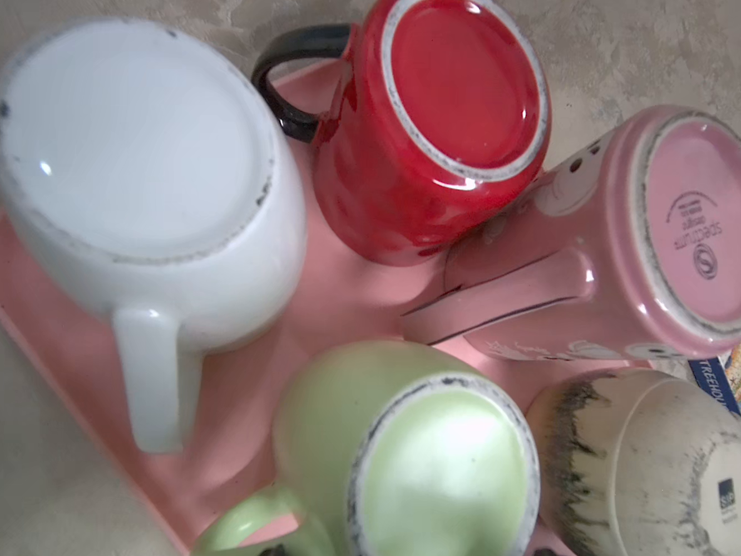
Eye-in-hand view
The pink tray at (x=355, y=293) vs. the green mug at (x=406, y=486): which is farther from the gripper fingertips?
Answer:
pink tray
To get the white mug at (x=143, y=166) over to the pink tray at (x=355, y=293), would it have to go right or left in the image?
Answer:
right
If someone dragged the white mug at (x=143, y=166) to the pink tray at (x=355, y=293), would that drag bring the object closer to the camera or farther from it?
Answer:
farther
